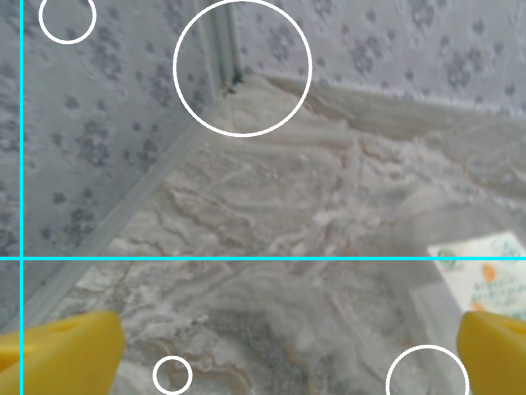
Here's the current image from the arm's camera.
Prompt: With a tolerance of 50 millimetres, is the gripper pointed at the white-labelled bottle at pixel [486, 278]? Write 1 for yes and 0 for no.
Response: 0

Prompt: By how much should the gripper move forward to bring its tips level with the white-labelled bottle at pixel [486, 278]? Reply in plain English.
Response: The white-labelled bottle at pixel [486, 278]: 93 millimetres.

